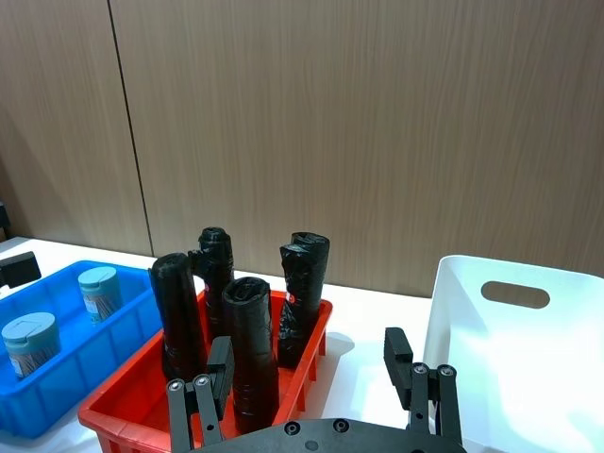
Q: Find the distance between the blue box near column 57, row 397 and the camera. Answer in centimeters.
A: ~39.1 cm
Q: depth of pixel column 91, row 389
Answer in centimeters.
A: ~43.3 cm
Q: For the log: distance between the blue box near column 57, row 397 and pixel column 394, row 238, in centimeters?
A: ~48.7 cm
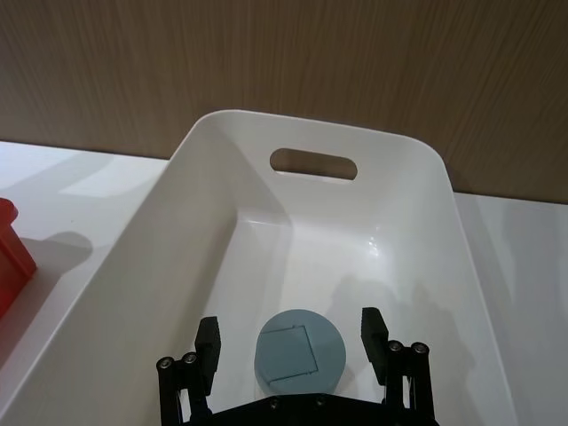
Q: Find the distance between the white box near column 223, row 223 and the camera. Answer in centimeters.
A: ~34.4 cm
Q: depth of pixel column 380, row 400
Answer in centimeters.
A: ~25.0 cm
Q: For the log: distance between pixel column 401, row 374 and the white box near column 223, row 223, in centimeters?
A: ~24.0 cm
